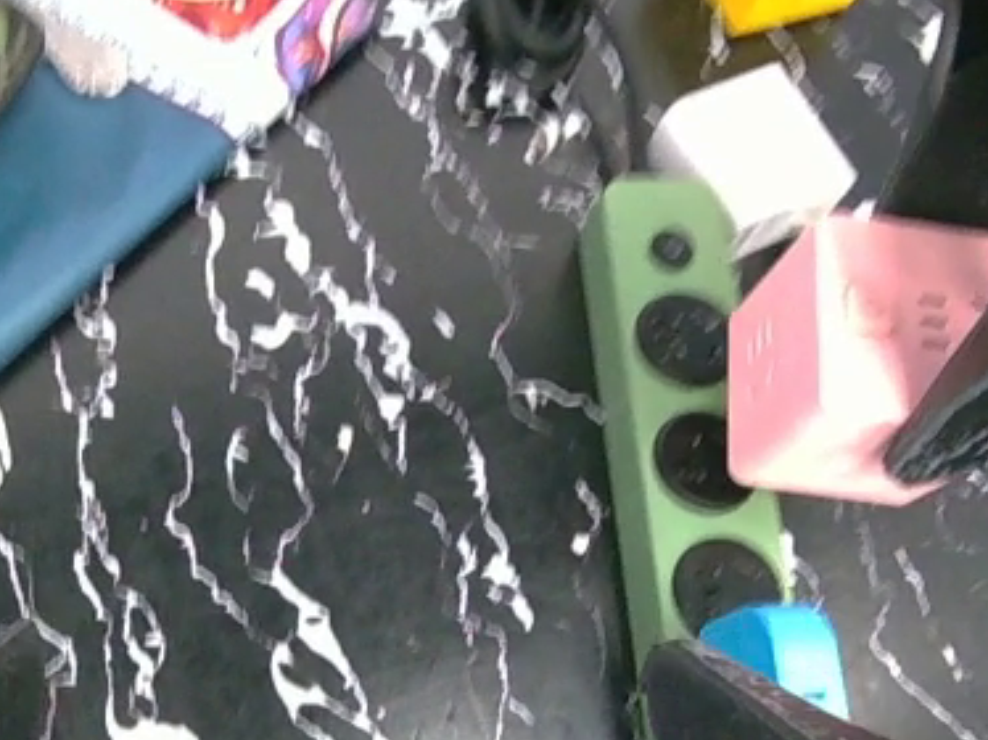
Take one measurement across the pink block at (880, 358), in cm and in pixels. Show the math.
Real span ~ 7.9 cm
Edge pixels: (861, 501), (899, 221)
Span in the image = sqrt((899 - 861)**2 + (501 - 221)**2) = 283 px
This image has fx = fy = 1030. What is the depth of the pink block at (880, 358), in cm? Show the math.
Depth = focal length * real span / span in the image = 1030 * 7.9 / 283 = 28.8 cm
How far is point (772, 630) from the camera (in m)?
0.267
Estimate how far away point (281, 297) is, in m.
0.380
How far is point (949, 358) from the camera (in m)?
0.243
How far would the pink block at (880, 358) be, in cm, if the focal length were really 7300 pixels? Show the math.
Depth = focal length * real span / span in the image = 7300 * 7.9 / 283 = 203.8 cm
